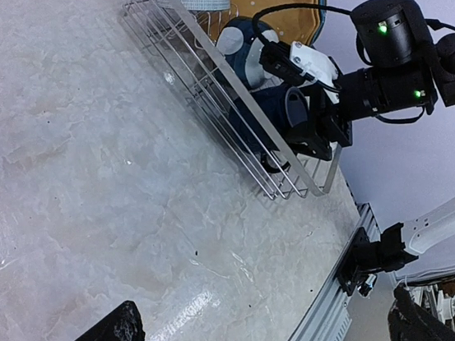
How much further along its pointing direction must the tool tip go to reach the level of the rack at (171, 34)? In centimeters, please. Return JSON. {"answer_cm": 41}
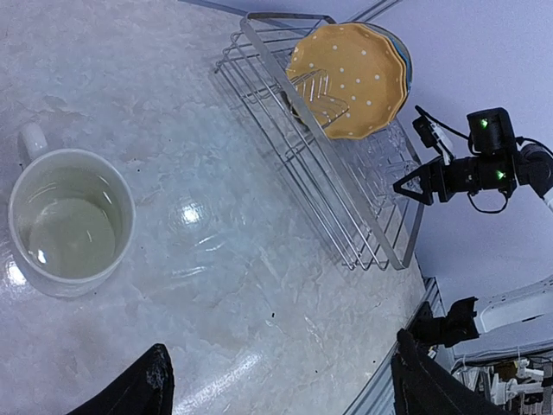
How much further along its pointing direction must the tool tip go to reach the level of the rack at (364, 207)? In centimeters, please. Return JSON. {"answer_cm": 26}
